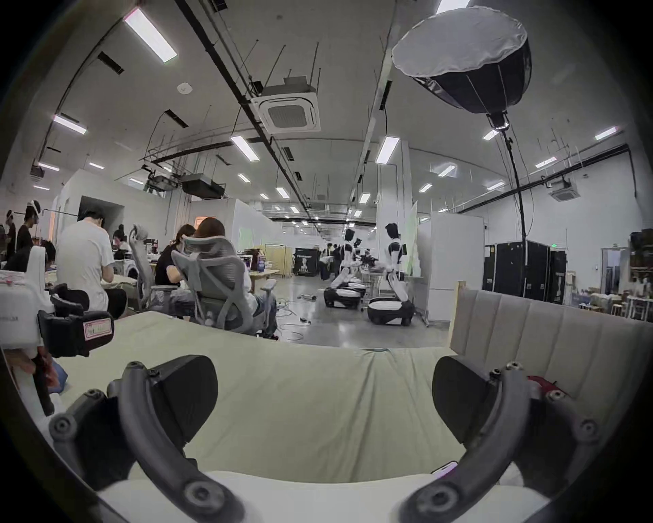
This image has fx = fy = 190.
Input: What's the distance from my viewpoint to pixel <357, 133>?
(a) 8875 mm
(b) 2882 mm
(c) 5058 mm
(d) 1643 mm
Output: c
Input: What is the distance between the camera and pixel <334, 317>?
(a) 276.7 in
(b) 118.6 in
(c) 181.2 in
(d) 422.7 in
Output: b
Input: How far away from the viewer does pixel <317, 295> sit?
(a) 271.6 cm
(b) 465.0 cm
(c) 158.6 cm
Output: b
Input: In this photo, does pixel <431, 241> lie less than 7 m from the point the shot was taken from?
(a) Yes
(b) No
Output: a
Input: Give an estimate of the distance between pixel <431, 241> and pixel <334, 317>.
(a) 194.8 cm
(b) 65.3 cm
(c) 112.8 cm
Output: a
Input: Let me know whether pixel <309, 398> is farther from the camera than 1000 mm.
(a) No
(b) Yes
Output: a
